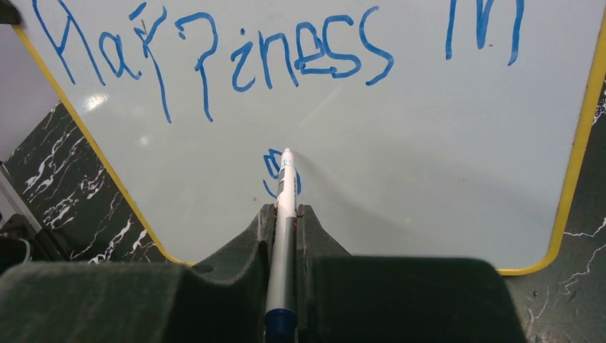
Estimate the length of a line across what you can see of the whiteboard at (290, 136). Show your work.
Physical span ≈ 34.3 cm
Edge pixels: (88, 136), (586, 136)
Apparent span = 586 - 88 = 498 px
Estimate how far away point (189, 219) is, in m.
0.283
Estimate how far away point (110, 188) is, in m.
0.453
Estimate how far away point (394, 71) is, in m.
0.172
